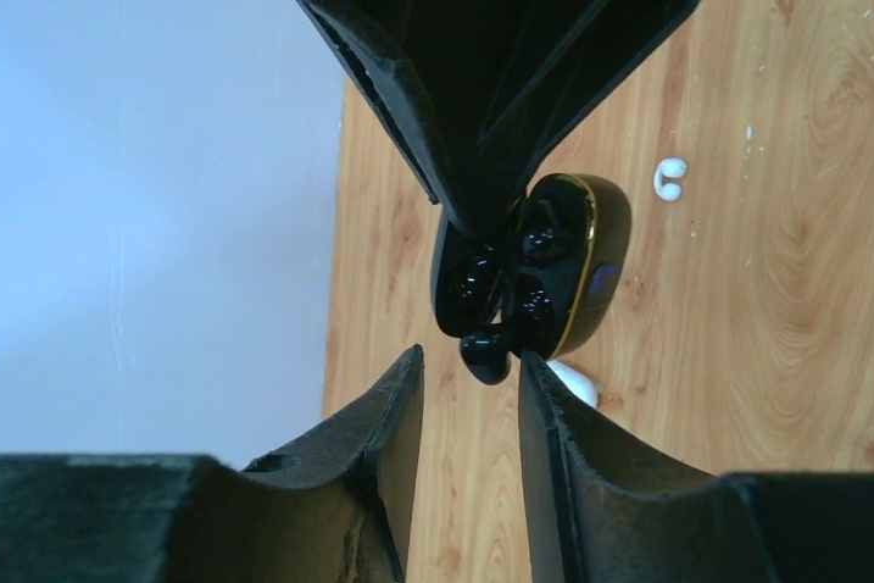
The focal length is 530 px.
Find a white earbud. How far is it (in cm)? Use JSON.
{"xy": [672, 171], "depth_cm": 35.3}
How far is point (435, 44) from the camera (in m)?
0.08
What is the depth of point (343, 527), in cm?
4.8
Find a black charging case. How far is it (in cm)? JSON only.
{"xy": [563, 262], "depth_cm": 13.6}
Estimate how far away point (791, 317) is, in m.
0.31
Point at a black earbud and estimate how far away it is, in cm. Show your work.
Position in the image: (486, 354)
Edge pixels: (468, 367), (516, 340)
Size in pixels = √((516 - 468)² + (367 - 340)²) = 55 px
Physical size ≈ 1.5 cm
Depth = focal length · physical size / size in pixels = 530 · 1.5 / 55 = 14.5 cm
